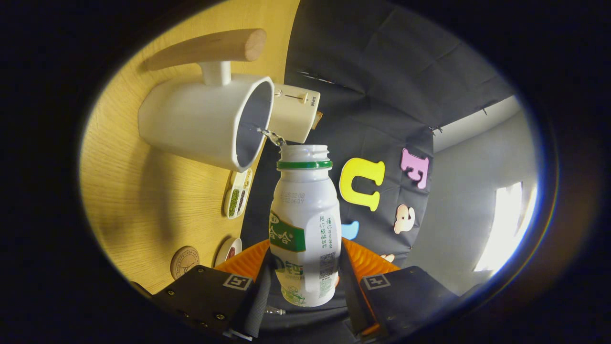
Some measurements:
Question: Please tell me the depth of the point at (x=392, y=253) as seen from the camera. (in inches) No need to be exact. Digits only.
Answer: 37

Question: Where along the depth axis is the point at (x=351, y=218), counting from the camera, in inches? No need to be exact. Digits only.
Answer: 36

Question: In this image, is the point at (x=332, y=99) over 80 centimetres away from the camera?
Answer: yep

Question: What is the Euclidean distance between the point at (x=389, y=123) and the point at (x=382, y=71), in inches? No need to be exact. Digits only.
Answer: 20

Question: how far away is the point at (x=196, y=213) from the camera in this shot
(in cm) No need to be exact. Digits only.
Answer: 24

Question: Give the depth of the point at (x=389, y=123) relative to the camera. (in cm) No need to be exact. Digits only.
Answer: 111

